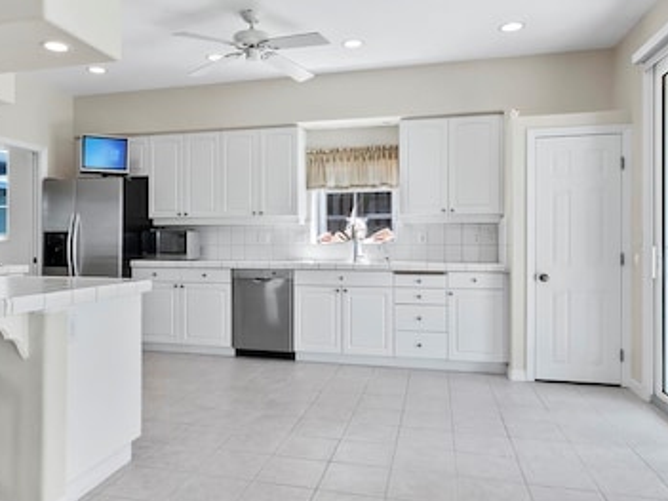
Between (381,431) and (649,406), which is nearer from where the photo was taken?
(381,431)

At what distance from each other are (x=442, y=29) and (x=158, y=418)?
11.4 ft

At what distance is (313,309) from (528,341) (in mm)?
1829

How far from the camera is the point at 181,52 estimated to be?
4692 millimetres

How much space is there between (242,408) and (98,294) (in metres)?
1.68

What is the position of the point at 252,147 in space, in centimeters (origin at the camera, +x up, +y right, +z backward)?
(105, -85, -565)

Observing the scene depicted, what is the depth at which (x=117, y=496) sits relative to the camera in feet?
8.13

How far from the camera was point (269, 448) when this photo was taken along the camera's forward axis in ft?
10.1

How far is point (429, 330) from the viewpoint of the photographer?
4.98 meters

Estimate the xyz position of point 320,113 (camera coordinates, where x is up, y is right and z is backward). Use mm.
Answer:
(1366, -148, -5541)

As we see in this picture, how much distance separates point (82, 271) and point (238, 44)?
298 cm

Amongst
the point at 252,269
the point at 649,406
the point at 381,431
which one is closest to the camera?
the point at 381,431

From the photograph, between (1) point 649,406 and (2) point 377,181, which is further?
(2) point 377,181

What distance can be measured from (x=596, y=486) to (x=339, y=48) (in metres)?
3.61

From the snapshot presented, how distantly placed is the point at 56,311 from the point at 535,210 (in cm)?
366

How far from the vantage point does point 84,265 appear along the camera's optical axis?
17.9 ft

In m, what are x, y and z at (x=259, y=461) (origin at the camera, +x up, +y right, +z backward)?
(-1.07, -0.39, -2.90)

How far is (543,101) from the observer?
508 cm

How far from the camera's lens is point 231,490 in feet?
8.42

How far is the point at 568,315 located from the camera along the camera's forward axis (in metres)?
4.60

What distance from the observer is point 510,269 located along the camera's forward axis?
4.73m

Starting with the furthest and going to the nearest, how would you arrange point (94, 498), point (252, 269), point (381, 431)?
point (252, 269) → point (381, 431) → point (94, 498)

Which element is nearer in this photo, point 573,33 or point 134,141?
point 573,33
